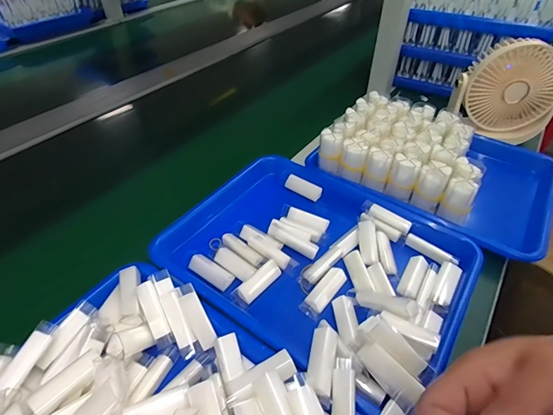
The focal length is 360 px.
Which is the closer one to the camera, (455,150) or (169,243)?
(169,243)

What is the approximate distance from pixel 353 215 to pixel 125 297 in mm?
298

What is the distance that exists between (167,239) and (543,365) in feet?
1.189

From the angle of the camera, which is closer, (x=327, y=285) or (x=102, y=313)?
(x=102, y=313)

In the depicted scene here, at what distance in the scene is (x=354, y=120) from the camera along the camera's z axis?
53.8cm

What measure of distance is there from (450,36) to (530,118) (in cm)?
22.4

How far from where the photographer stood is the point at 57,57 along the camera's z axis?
1112 millimetres

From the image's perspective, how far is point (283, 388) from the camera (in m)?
0.288

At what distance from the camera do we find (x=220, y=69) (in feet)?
6.071

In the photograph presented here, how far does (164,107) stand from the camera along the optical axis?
74.91 inches

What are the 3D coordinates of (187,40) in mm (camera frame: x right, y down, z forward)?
(-579, -1085, 2262)

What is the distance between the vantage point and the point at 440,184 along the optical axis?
44.7cm

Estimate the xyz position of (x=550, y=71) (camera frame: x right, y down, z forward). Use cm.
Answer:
(44.3, -22.0, 55.9)

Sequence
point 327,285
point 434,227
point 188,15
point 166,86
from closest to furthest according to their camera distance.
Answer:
1. point 327,285
2. point 434,227
3. point 166,86
4. point 188,15

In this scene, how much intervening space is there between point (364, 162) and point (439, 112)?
0.557 ft

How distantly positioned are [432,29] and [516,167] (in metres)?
0.331

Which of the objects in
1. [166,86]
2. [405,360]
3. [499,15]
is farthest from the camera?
[166,86]

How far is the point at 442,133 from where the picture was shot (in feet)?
1.689

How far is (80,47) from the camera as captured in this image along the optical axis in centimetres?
113.6

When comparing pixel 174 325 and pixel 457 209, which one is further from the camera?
pixel 457 209

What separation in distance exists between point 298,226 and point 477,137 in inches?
14.48

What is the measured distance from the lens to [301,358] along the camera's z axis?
0.328 m

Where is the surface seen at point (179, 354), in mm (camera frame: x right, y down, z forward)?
(-93, 140, 348)
